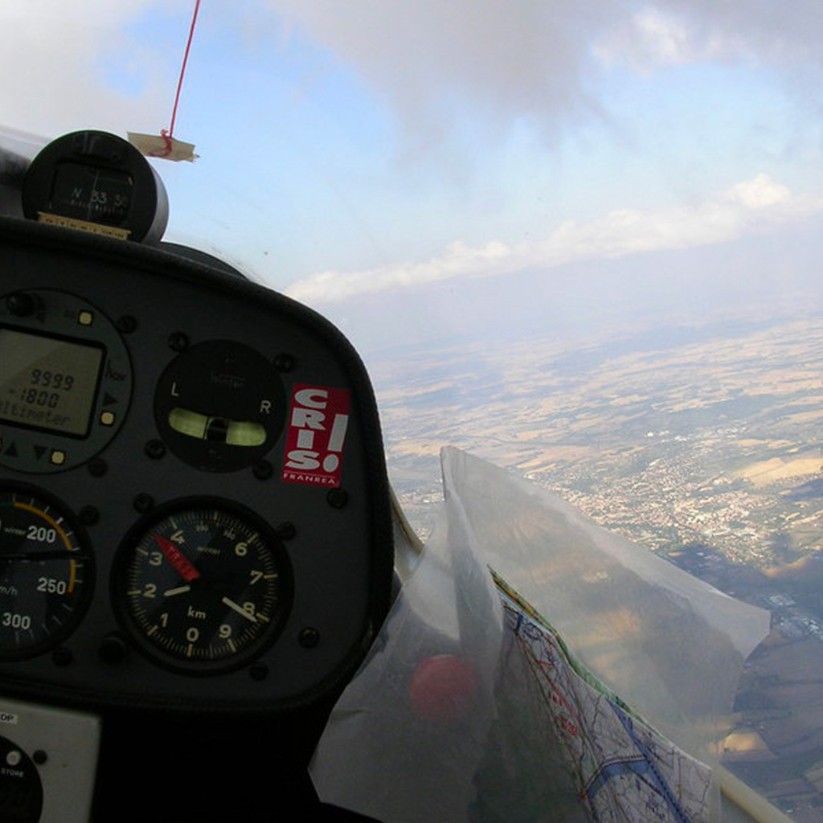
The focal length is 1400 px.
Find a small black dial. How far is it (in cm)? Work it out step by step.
Pixel: (202, 587)
Edge pixels: (112, 590), (289, 582)
Size in the image = √((289 - 112)² + (590 - 582)²) = 177 px
Real size ≈ 8.1 cm
Depth = focal length · real size / size in the image = 1400 · 8.1 / 177 = 64.1 cm
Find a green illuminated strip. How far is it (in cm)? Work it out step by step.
Pixel: (213, 423)
Edge pixels: (169, 419), (265, 438)
Size in the image = √((265 - 169)² + (438 - 419)²) = 98 px
Real size ≈ 4.6 cm
Depth = focal length · real size / size in the image = 1400 · 4.6 / 98 = 65.7 cm
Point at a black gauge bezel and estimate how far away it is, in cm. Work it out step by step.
Pixel: (141, 635)
Edge pixels: (112, 567), (290, 608)
Size in the image = √((290 - 112)² + (608 - 567)²) = 183 px
Real size ≈ 8.3 cm
Depth = focal length · real size / size in the image = 1400 · 8.3 / 183 = 63.5 cm
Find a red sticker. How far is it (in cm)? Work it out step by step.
Pixel: (316, 436)
Edge pixels: (309, 484), (322, 386)
Size in the image = √((322 - 309)² + (484 - 386)²) = 99 px
Real size ≈ 4.5 cm
Depth = focal length · real size / size in the image = 1400 · 4.5 / 99 = 63.6 cm
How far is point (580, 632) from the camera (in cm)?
57.8
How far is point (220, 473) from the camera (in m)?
0.649
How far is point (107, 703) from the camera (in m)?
0.632
